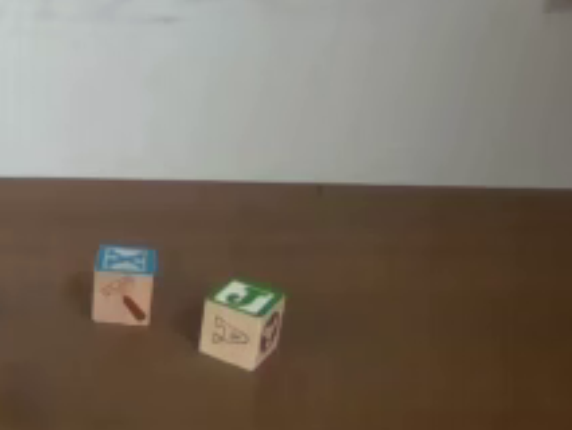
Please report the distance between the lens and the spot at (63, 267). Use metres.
0.502 m, roughly.
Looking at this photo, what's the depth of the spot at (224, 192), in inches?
25.0 in or so.
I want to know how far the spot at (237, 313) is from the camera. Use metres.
Around 0.433 m.
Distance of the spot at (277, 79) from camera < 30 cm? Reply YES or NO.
NO
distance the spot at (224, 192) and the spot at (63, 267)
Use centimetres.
It's about 16.5 cm.
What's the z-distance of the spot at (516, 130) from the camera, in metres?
Roughly 0.700 m from the viewpoint.
